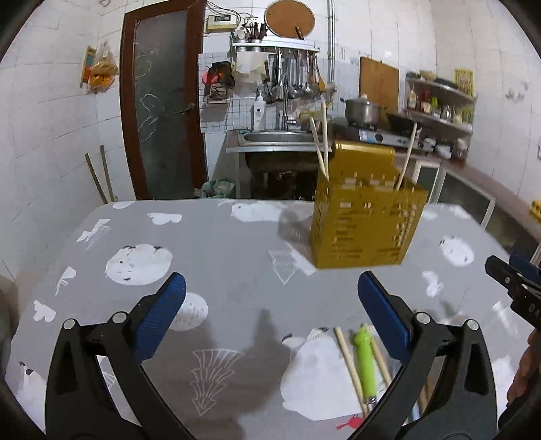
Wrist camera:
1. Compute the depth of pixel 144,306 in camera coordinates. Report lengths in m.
I'd estimate 0.068m.
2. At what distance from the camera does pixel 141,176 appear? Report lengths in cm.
141.0cm.
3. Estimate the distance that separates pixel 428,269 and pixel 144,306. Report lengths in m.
My estimate is 0.377m.
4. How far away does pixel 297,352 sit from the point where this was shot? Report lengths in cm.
Looks like 18.0cm.
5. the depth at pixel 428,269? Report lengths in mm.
It's about 268mm away.
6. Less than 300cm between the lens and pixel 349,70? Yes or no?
yes
